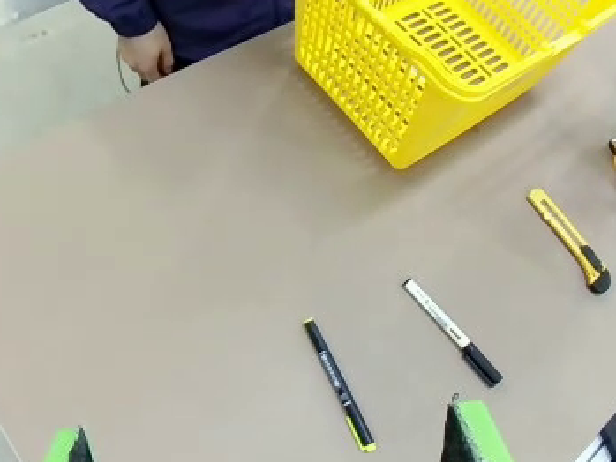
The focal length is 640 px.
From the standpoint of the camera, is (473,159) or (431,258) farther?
(473,159)

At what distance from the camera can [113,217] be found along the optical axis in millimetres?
600

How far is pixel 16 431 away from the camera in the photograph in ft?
1.612

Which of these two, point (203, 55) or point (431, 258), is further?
point (203, 55)

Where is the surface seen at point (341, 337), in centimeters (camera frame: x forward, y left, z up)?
(59.8, -3.3, -10.0)

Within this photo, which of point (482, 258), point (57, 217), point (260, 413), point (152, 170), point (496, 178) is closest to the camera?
point (260, 413)

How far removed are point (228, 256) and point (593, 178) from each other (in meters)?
0.480

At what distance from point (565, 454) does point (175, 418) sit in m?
0.391

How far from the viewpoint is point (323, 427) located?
55.6 centimetres

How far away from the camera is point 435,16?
2.700ft

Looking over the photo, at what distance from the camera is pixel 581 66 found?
862 millimetres

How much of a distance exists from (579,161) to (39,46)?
5.214 ft

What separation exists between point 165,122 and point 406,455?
0.417m

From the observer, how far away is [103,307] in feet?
1.837

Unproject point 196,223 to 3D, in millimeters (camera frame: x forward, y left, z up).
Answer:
(618, 108, 8)

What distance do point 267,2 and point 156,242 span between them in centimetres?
43.5

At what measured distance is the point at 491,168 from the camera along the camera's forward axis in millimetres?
732

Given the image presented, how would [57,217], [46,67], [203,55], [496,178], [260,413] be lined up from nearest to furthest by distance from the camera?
[260,413], [57,217], [496,178], [203,55], [46,67]

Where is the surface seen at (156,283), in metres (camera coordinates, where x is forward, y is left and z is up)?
(0.582, 0.141, -0.049)

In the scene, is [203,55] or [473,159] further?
[203,55]

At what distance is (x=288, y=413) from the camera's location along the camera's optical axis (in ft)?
1.820

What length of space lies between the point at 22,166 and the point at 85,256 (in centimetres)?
12.4

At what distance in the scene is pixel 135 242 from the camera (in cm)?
59.4
